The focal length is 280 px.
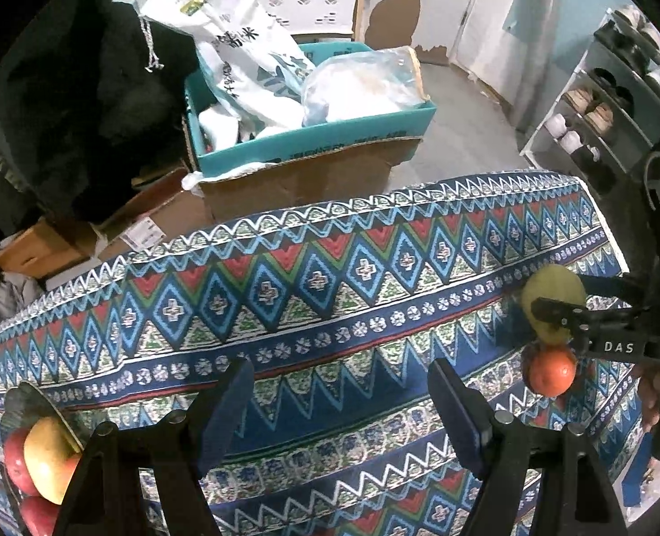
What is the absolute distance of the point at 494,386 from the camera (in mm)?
183

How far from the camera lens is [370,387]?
17.6 cm

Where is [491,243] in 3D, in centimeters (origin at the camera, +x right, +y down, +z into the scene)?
(15.4, -2.6, 23.1)

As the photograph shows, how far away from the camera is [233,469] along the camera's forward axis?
0.130 meters

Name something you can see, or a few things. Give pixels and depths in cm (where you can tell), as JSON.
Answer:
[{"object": "dark bowl", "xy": [20, 400]}, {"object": "mango", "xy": [553, 281], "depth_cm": 17.2}, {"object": "shoe rack", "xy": [610, 102]}]

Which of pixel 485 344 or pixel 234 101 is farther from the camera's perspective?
pixel 234 101

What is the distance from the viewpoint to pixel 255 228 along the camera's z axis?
196mm

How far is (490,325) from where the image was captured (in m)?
0.205

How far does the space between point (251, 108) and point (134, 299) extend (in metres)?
0.286

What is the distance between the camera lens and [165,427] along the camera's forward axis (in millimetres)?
62

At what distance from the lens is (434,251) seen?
211mm

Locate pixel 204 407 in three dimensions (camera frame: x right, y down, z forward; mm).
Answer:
(-41, 44, 74)

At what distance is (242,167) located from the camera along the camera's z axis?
0.303 metres

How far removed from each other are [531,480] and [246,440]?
24.4 centimetres

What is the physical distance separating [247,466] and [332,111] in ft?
1.306

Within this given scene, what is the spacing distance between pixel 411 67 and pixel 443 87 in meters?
1.132

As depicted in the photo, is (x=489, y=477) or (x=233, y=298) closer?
(x=489, y=477)

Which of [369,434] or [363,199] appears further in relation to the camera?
[363,199]
